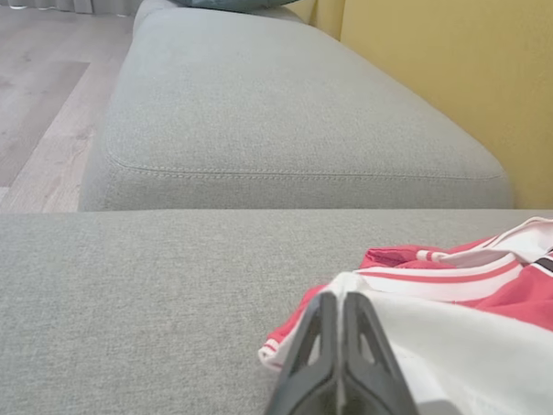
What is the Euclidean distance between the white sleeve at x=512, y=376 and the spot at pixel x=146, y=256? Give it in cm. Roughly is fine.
About 22 centimeters
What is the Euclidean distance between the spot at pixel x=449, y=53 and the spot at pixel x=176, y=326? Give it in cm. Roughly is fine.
About 81 centimeters
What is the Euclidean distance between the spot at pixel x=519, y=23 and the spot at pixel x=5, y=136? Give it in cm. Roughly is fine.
About 131 centimeters
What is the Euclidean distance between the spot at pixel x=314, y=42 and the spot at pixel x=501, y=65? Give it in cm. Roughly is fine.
About 56 centimeters
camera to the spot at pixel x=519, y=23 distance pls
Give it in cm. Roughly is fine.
About 66 centimeters
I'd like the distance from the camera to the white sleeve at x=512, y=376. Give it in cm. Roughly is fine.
About 12 centimeters
